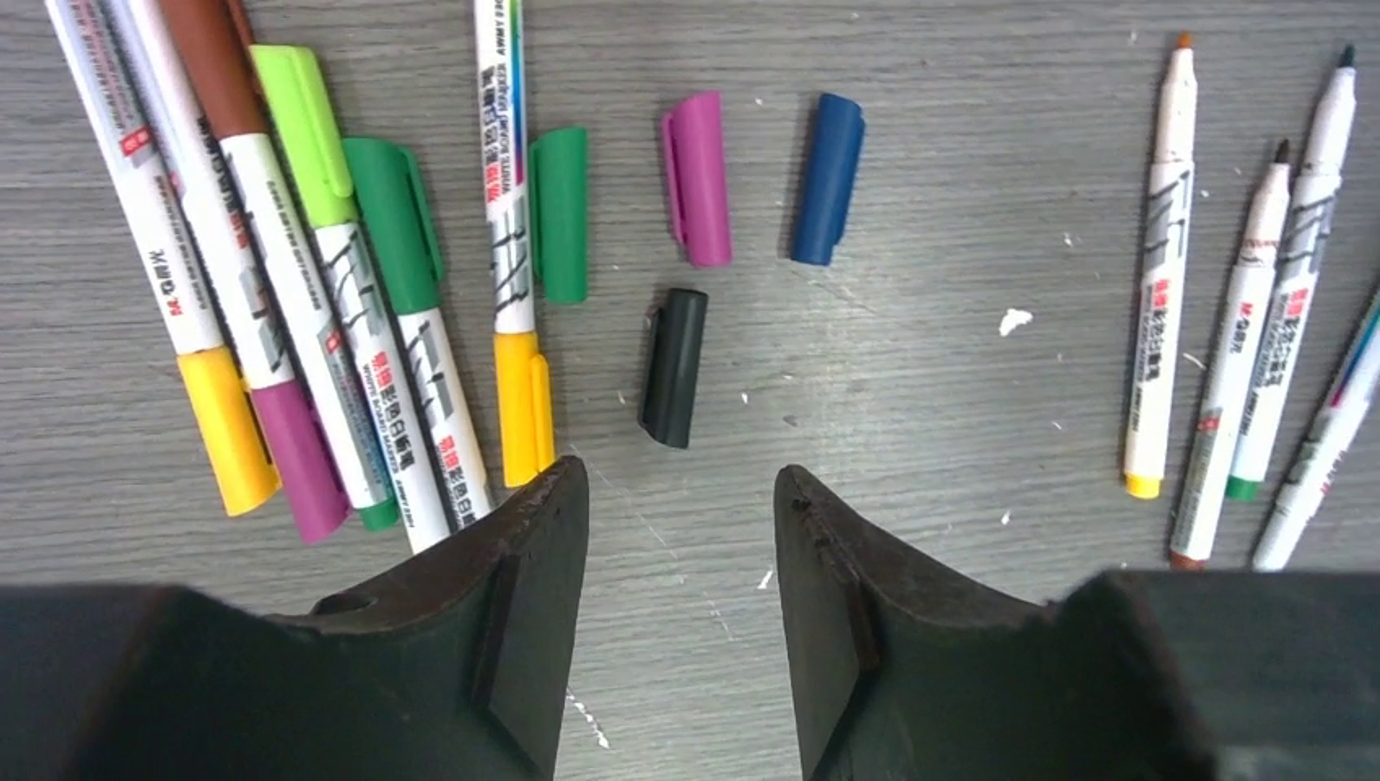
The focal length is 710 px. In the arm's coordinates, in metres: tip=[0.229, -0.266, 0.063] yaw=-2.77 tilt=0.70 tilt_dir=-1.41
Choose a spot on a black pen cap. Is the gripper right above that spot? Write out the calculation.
Black pen cap: at (677, 321)
Spot straight below the gripper: (654, 436)
Error right in the image ≈ 0.006 m
Error up in the image ≈ 0.030 m
Image right, in the arm's axes = (cos(yaw), sin(yaw)) = (cos(-2.77), sin(-2.77)) = (-0.932, -0.363)
Image up, in the arm's axes = (-sin(yaw), cos(yaw)) = (0.363, -0.932)
Move = error right · image right + error up · image up = 0.006 · (-0.932, -0.363) + 0.030 · (0.363, -0.932) = (0.005, -0.030) m
Goal = tip + move = (0.229, -0.266) + (0.005, -0.030) = (0.234, -0.296) m
Length of the move = √(0.005² + (-0.030)²) = 0.030 m
Lined up (within 0.02 m)? 0.030 ≥ 0.02, so no
